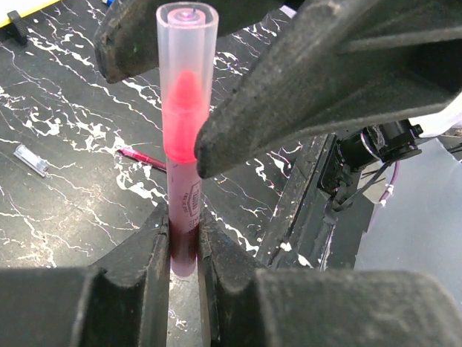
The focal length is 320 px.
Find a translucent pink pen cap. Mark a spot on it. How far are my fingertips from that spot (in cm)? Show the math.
Where the fingertips would meet: pixel (183, 210), depth: about 14.9 cm
Translucent pink pen cap: pixel (186, 19), depth: about 6.4 cm
Ahead = object depth - fingertip depth = 6.4 - 14.9 = -8.5 cm
Right of the fingertips: about 0.2 cm
Down from the fingertips: about -4.8 cm
Total distance = sqrt(ahead^2 + right^2 + down^2) = sqrt((-8.5)^2 + 0.2^2 + (-4.8)^2) = 9.8 cm
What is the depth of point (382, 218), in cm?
56.4
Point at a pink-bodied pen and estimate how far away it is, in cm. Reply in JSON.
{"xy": [128, 151], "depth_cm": 42.3}
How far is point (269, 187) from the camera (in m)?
0.497
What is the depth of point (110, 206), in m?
0.395
